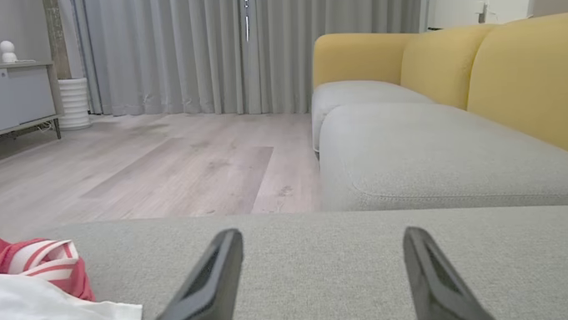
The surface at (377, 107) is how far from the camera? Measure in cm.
It's roughly 150.7 cm from the lens.

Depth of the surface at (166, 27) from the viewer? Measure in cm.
I'd estimate 375.5 cm.

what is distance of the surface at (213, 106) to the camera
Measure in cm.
Maybe 388.9 cm.

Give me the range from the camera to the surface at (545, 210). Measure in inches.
I'd say 19.1 in.

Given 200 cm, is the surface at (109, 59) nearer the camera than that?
No

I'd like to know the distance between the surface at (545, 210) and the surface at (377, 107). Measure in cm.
That's roughly 105.2 cm.

